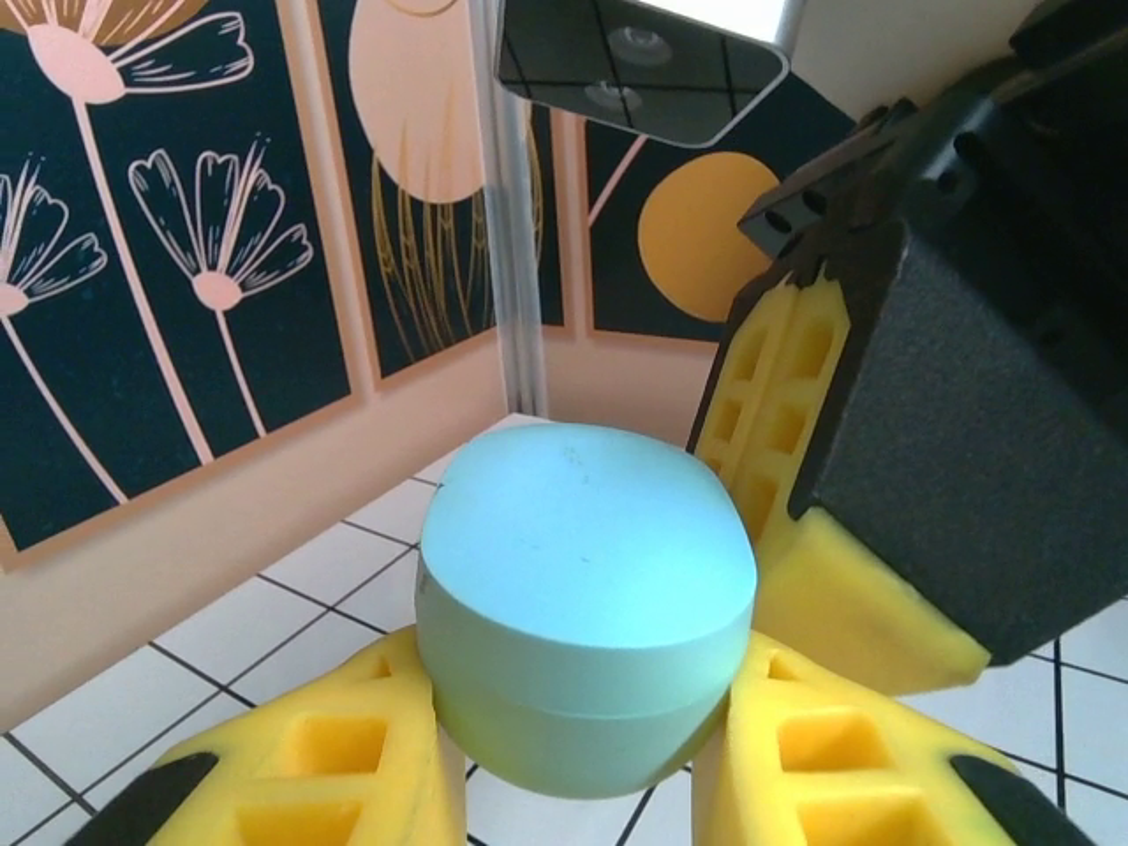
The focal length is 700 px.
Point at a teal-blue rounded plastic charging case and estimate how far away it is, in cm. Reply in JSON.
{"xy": [586, 589], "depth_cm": 6.9}
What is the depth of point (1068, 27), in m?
0.08
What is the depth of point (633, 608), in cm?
6.7
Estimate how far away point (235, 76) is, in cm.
54.7
